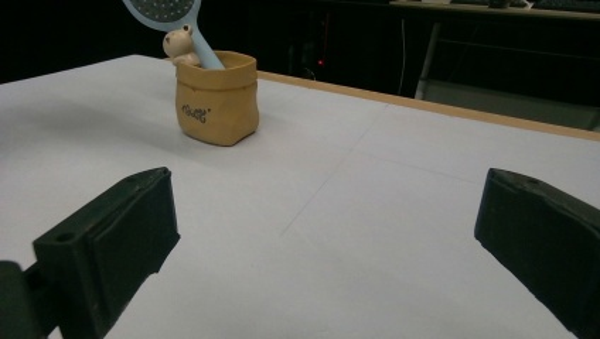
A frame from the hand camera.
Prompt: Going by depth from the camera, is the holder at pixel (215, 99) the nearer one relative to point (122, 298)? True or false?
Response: false

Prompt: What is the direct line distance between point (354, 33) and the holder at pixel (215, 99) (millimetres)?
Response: 1649 millimetres

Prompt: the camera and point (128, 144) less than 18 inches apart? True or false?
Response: true

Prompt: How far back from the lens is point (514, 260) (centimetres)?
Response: 8.0 centimetres

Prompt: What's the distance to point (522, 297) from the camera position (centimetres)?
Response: 17.0 centimetres

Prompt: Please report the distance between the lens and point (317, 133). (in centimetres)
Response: 33.8 centimetres

